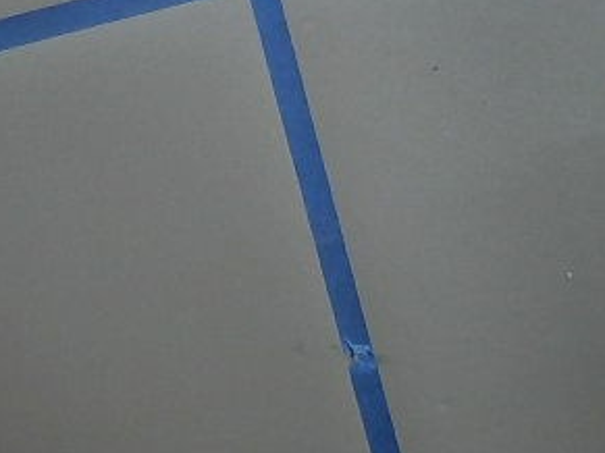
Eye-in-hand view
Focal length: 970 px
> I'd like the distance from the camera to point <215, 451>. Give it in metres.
The distance from the camera to point <215, 451> is 0.334 metres.
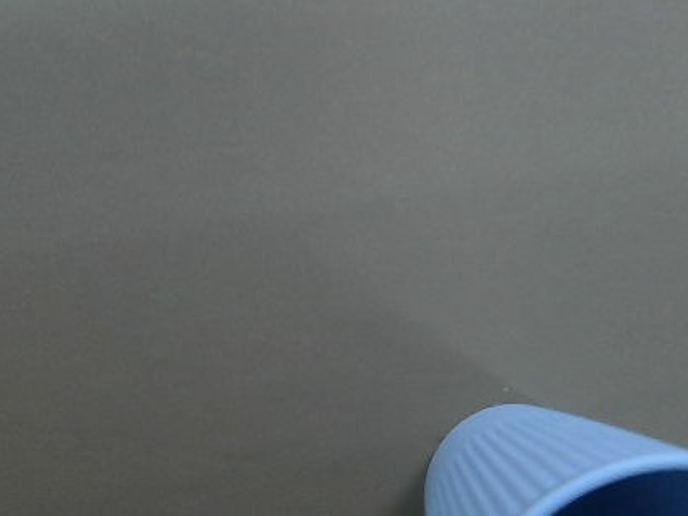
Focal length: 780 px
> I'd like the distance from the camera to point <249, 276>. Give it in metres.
The distance from the camera to point <249, 276> is 0.236 metres.
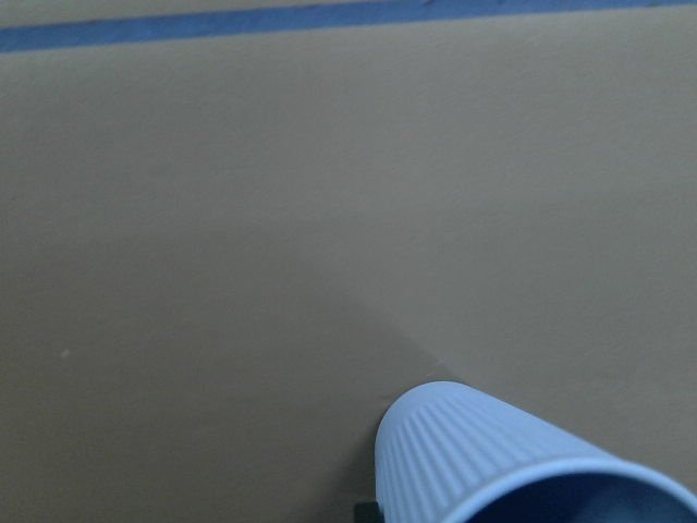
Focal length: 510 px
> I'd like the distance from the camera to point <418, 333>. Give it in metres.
The distance from the camera to point <418, 333> is 0.211 metres.
